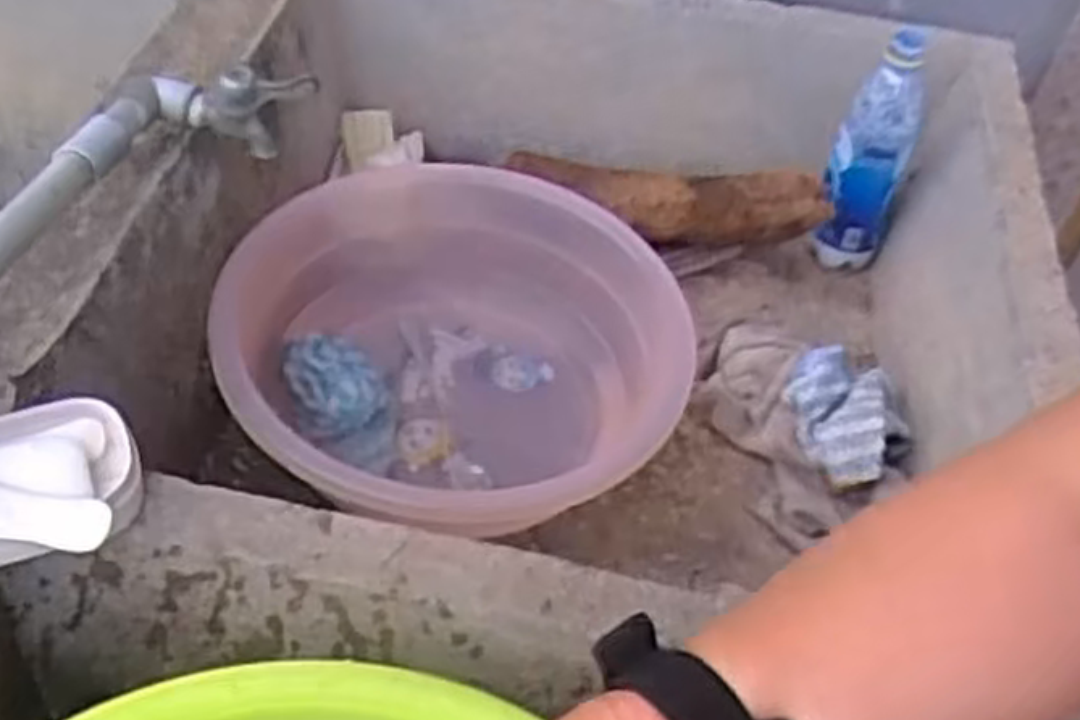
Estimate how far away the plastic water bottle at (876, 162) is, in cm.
115.4
